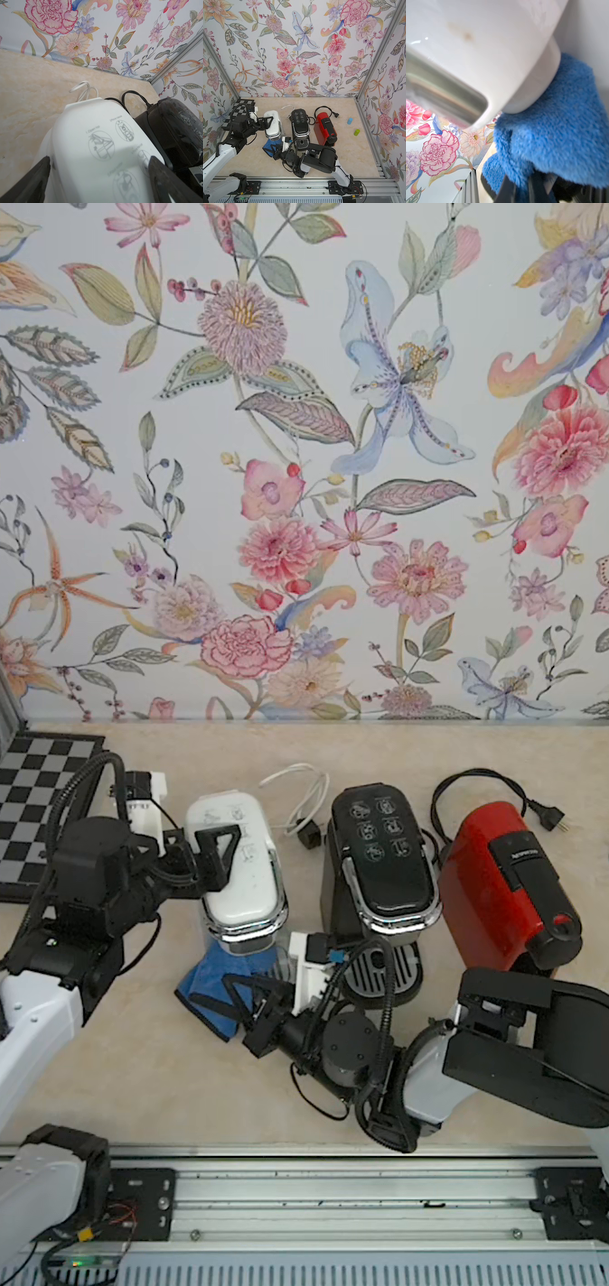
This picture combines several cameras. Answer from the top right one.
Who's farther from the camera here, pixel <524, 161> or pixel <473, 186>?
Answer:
pixel <473, 186>
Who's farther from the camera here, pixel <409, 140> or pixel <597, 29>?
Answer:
pixel <409, 140>
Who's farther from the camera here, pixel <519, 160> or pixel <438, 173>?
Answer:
pixel <438, 173>
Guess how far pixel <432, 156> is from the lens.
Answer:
505 millimetres
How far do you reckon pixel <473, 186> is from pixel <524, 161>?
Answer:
438 millimetres
